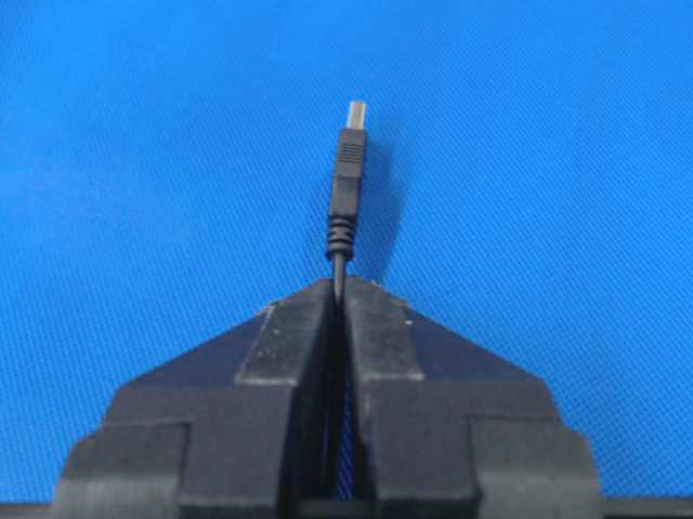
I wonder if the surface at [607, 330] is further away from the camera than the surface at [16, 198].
No
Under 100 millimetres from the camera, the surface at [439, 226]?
No
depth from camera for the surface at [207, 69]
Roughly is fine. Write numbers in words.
Two hundred seventeen millimetres
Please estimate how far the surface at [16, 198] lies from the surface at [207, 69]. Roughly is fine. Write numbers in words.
Sixty-eight millimetres
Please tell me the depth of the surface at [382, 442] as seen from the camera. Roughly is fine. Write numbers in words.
Seventy-three millimetres
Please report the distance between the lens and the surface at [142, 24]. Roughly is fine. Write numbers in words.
Two hundred twenty-nine millimetres
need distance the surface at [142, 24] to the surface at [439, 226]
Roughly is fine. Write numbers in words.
One hundred twenty-two millimetres
